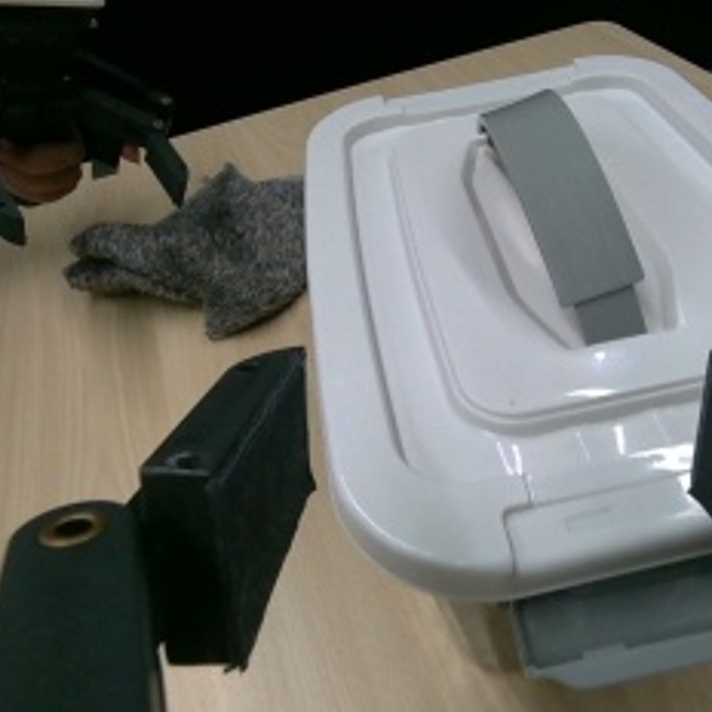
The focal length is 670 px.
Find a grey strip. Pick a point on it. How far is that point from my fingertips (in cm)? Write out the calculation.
Where the fingertips would meet: pixel (491, 382), depth: about 11.2 cm
Grey strip: pixel (532, 127), depth: about 20.1 cm
Ahead = object depth - fingertip depth = 20.1 - 11.2 = 8.9 cm
Right of the fingertips: about 1.9 cm
Down from the fingertips: about -7.2 cm
Total distance = sqrt(ahead^2 + right^2 + down^2) = sqrt(8.9^2 + 1.9^2 + (-7.2)^2) = 11.6 cm
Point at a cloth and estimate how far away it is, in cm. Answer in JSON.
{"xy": [219, 259], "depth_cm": 40.0}
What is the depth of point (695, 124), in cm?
26.2
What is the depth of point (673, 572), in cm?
16.4
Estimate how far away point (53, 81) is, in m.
0.375
